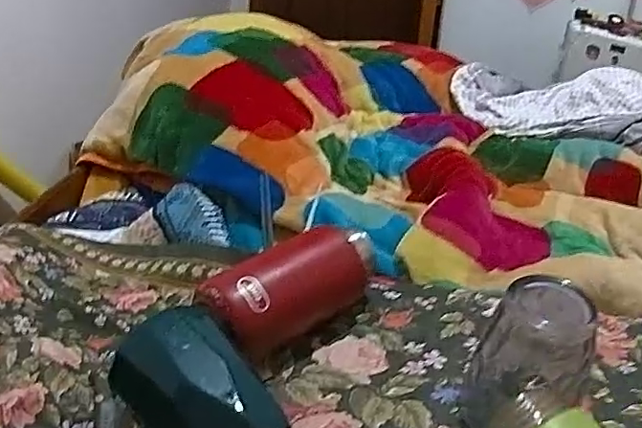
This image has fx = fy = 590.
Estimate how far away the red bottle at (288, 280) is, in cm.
38.1
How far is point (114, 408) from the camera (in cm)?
34.7
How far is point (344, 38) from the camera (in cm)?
272.8
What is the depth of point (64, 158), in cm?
163.7
